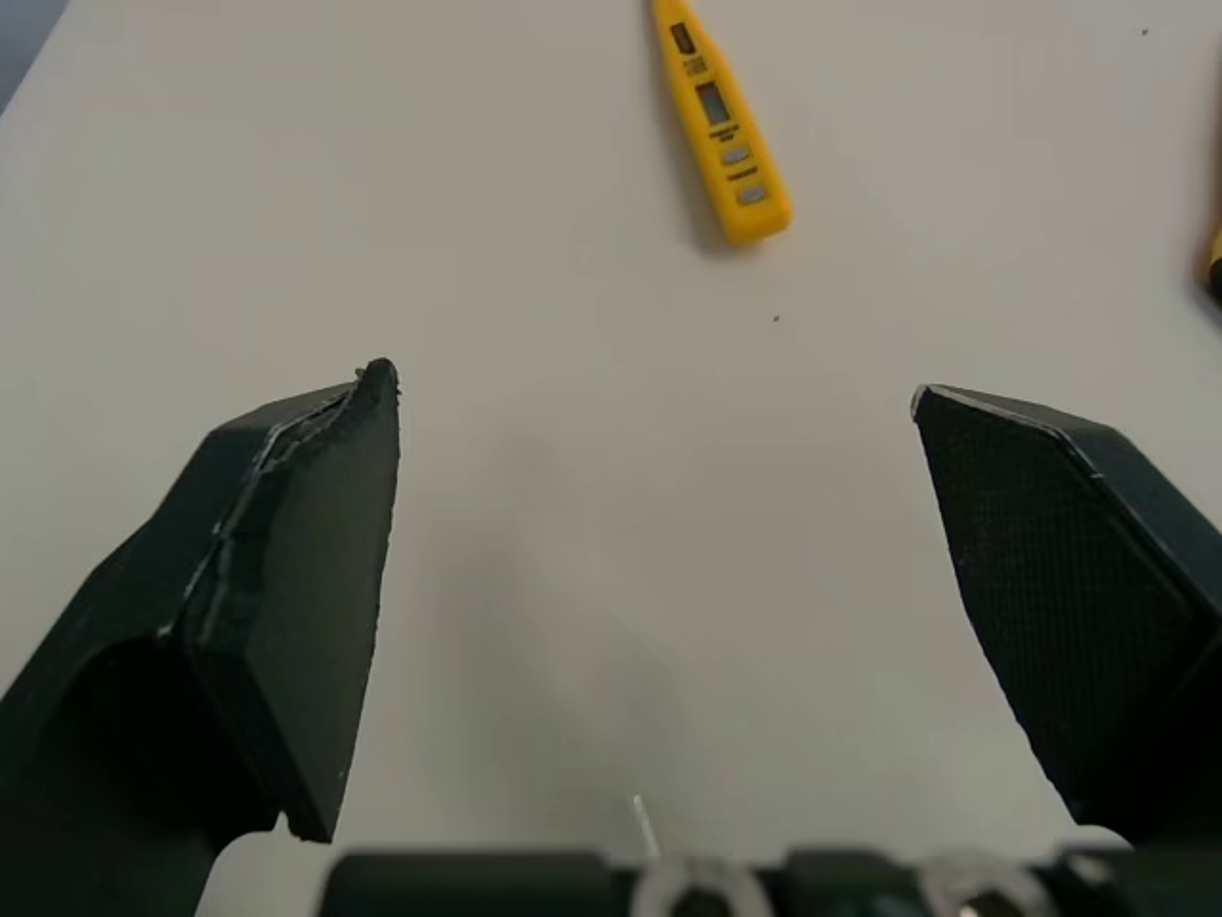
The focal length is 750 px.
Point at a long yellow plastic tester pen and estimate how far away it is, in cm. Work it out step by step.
Pixel: (739, 172)
Edge pixels: (685, 128), (745, 104)
Apparent size = √((745 − 685)² + (128 − 104)²) = 65 px
Real size ≈ 1.9 cm
Depth = focal length × real size ÷ apparent size = 750 × 1.9 ÷ 65 = 21.9 cm
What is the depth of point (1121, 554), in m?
0.061
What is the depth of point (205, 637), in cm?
5.4
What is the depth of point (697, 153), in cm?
20.8
